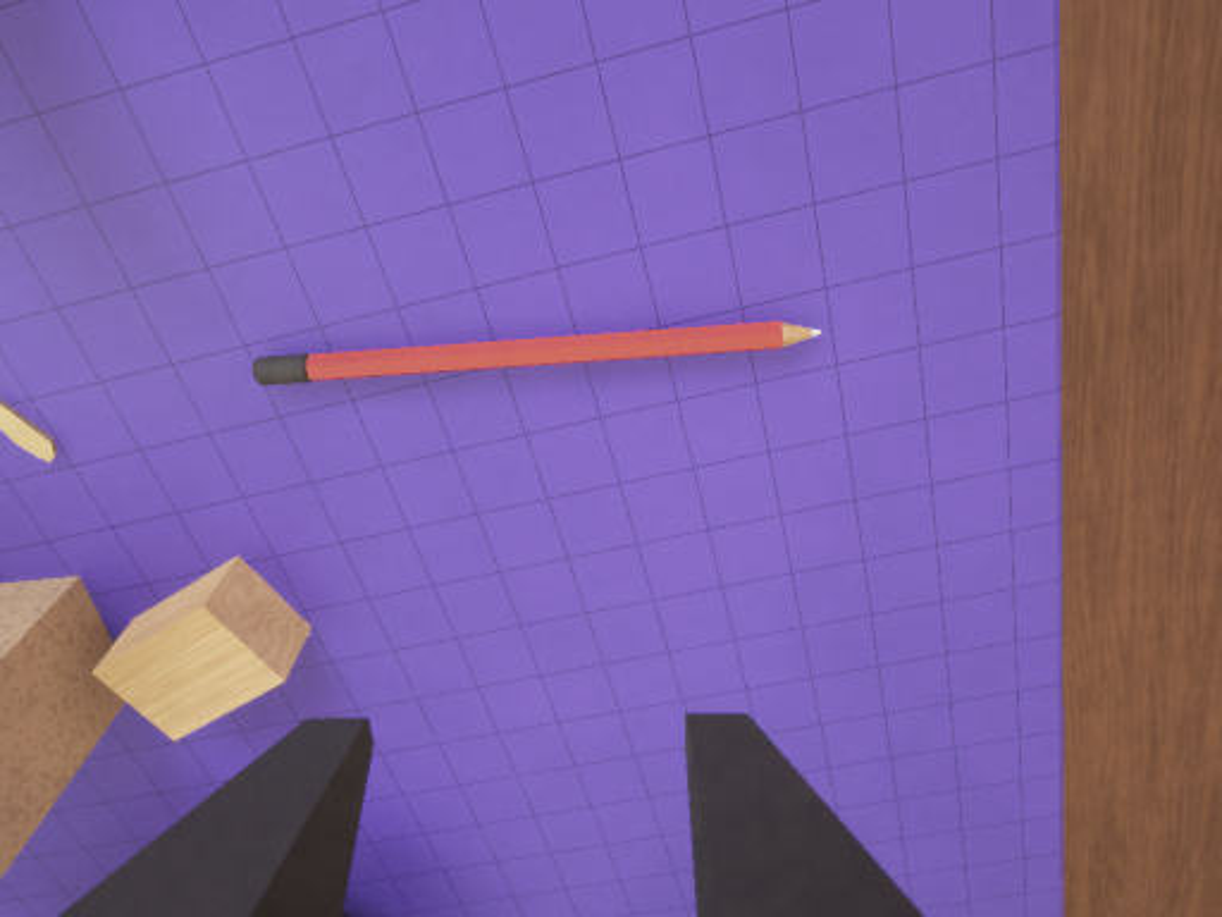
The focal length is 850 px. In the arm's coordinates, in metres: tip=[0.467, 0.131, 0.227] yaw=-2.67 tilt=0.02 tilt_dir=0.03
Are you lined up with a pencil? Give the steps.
Pencil: pixel (528, 352)
Going straight down, the gripper lands at: (583, 309)
Offset right in the picture ~ -0.013 m
Offset up in the picture ~ -0.008 m
Picture right, in the arm's axes = (cos(yaw), sin(yaw)) = (cos(-2.67), sin(-2.67)) = (-0.891, -0.454)
Picture up, in the arm's axes = (-sin(yaw), cos(yaw)) = (0.454, -0.891)
Move = offset right * picture right + offset up * picture up = -0.013 * (-0.891, -0.454) + (-0.008) * (0.454, -0.891) = (0.008, 0.013) m
Goal = tip + move = (0.467, 0.131) + (0.008, 0.013) = (0.475, 0.144) m
Length of the move = sqrt(0.008**2 + 0.013**2) = 0.015 m
Lined up (within 0.02 m)? 0.015 < 0.02, so yes
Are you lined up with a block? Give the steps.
Block: pixel (206, 650)
Going straight down, the gripper lands at: (583, 309)
Offset right in the picture ~ -0.106 m
Offset up in the picture ~ -0.087 m
Picture right, in the arm's axes = (cos(yaw), sin(yaw)) = (cos(-2.67), sin(-2.67)) = (-0.891, -0.454)
Picture up, in the arm's axes = (-sin(yaw), cos(yaw)) = (0.454, -0.891)
Move = offset right * picture right + offset up * picture up = -0.106 * (-0.891, -0.454) + (-0.087) * (0.454, -0.891) = (0.055, 0.126) m
Goal = tip + move = (0.467, 0.131) + (0.055, 0.126) = (0.522, 0.257) m
Length of the move = sqrt(0.055**2 + 0.126**2) = 0.137 m
Lined up (within 0.02 m)? 0.137 >= 0.02, so no
